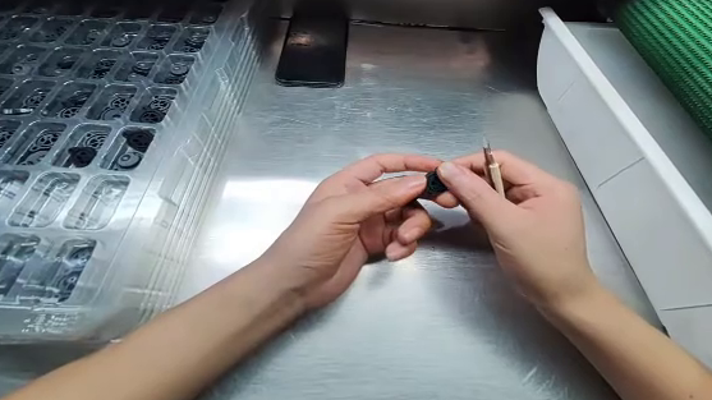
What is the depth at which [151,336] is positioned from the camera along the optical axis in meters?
0.279

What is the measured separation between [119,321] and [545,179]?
28.7 centimetres

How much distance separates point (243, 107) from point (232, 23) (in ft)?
0.392

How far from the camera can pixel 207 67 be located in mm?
350

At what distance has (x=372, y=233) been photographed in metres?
0.330

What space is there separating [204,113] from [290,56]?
17.3 centimetres

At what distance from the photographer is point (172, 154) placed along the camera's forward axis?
0.309m

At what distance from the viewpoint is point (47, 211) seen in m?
0.306

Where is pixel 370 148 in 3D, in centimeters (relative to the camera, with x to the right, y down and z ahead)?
(1.5, -6.8, 41.1)

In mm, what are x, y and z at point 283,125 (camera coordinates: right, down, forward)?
(-77, -100, 409)

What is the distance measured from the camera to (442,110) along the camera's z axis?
0.436m

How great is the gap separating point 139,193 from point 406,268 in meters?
0.214

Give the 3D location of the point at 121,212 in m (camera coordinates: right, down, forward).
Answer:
(-0.159, 0.009, 0.293)

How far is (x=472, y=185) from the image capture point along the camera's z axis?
0.275 meters

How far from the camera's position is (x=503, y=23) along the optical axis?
49.9cm

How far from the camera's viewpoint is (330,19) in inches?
18.91
